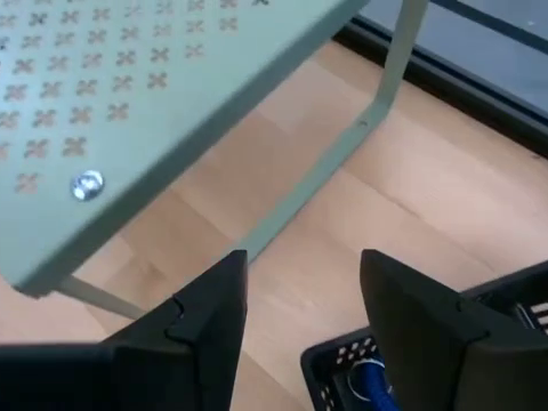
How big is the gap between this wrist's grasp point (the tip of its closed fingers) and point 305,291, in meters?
0.134

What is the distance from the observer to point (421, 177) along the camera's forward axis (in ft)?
0.880

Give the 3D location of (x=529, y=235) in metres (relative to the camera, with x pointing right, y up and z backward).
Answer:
(0.172, -0.020, -0.247)

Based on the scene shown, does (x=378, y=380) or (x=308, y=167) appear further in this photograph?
(x=308, y=167)

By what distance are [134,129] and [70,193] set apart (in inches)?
0.97

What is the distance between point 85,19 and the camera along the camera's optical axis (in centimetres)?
12.6

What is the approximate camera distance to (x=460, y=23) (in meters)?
0.327

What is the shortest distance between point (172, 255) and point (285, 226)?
0.079 meters

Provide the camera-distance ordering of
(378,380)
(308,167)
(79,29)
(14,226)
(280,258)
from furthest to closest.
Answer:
(308,167) > (280,258) > (378,380) > (79,29) > (14,226)

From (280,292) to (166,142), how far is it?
0.157 meters

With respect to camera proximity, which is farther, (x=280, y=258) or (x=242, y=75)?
(x=280, y=258)

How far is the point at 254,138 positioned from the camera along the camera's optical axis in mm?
287

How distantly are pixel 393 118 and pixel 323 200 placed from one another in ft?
0.299

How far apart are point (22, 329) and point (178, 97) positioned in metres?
0.212

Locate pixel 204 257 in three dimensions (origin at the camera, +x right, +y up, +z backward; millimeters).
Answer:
(-46, -35, -250)

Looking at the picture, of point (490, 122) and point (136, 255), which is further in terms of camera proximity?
point (490, 122)

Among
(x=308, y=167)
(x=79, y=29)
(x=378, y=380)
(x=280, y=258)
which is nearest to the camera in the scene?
(x=79, y=29)

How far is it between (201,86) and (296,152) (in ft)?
0.570

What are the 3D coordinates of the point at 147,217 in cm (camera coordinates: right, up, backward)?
(-8.9, -0.9, -26.3)

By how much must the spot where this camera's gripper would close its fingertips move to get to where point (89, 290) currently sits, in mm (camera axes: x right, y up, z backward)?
(-78, -13, -25)

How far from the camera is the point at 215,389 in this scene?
0.233 feet

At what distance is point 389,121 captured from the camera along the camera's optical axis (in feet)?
0.948

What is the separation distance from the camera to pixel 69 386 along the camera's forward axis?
35mm

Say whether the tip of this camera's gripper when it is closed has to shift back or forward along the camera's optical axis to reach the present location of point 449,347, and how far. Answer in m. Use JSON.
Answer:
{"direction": "back", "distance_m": 0.045}

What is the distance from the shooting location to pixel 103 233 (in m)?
0.101

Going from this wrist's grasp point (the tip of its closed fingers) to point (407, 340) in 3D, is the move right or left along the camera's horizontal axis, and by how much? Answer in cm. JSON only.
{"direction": "right", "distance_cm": 1.8}

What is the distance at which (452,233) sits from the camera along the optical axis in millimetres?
250
